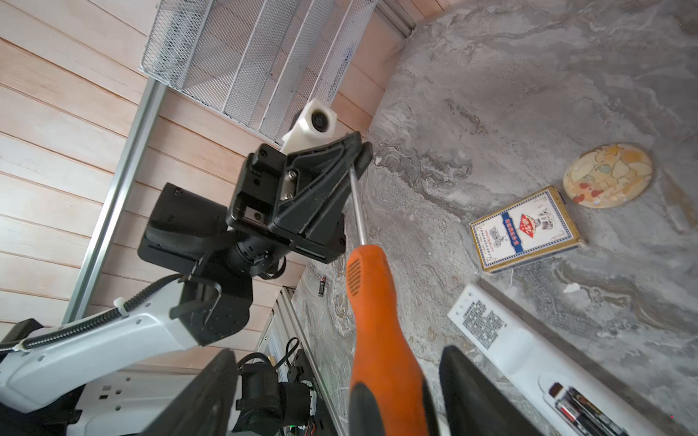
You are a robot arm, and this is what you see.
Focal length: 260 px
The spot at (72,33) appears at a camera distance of 16 in.
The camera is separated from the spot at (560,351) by 9 in.
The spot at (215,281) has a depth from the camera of 10 in.
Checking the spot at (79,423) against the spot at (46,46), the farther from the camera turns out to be the spot at (46,46).
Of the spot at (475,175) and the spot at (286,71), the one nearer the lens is the spot at (475,175).
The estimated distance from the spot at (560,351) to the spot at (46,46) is 32 in.
